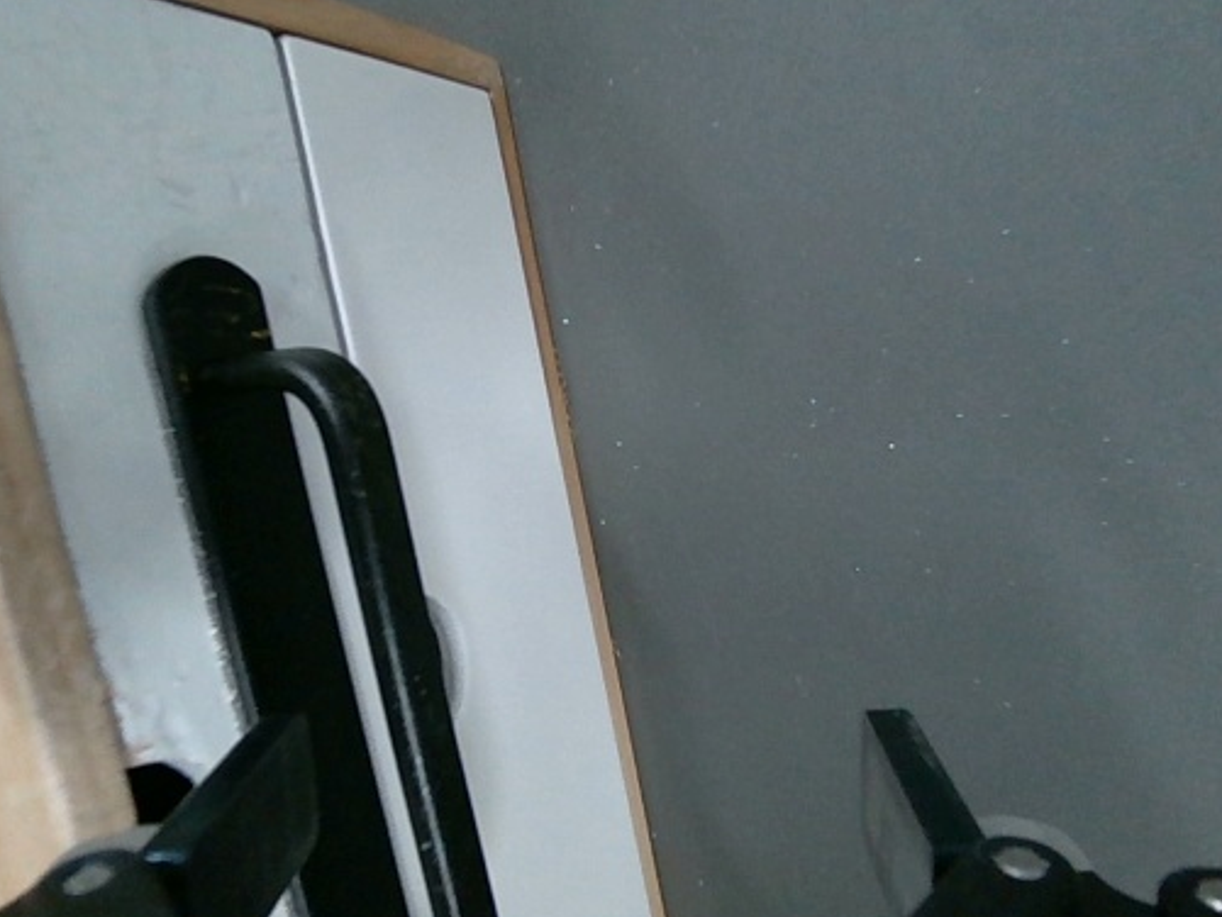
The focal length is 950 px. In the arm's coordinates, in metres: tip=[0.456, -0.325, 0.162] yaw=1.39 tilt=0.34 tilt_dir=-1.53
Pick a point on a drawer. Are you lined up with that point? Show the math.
Drawer: pixel (157, 289)
Going straight down, the gripper lands at: (785, 519)
Offset right in the picture: about -0.086 m
Offset up in the picture: about 0.085 m
Picture right, in the arm's axes = (cos(yaw), sin(yaw)) = (cos(1.39), sin(1.39)) = (0.180, 0.984)
Picture up, in the arm's axes = (-sin(yaw), cos(yaw)) = (-0.984, 0.180)
Move = offset right * picture right + offset up * picture up = -0.086 * (0.180, 0.984) + 0.085 * (-0.984, 0.180) = (-0.099, -0.069) m
Goal = tip + move = (0.456, -0.325) + (-0.099, -0.069) = (0.357, -0.394) m
Distance to move = sqrt((-0.099)^2 + (-0.069)^2) = 0.121 m
Lined up (within 0.02 m)? 0.121 >= 0.02, so no
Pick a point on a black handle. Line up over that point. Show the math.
Black handle: pixel (391, 630)
Going straight down, the gripper lands at: (785, 519)
Offset right in the picture: about -0.044 m
Offset up in the picture: about 0.018 m (measured parallel to the ground, though from here the point appears below the landing spot)
Picture right, in the arm's axes = (cos(yaw), sin(yaw)) = (cos(1.39), sin(1.39)) = (0.180, 0.984)
Picture up, in the arm's axes = (-sin(yaw), cos(yaw)) = (-0.984, 0.180)
Move = offset right * picture right + offset up * picture up = -0.044 * (0.180, 0.984) + 0.018 * (-0.984, 0.180) = (-0.026, -0.040) m
Goal = tip + move = (0.456, -0.325) + (-0.026, -0.040) = (0.430, -0.365) m
Distance to move = sqrt((-0.026)^2 + (-0.040)^2) = 0.048 m
Lined up before the move (within 0.02 m)? 0.048 >= 0.02, so no
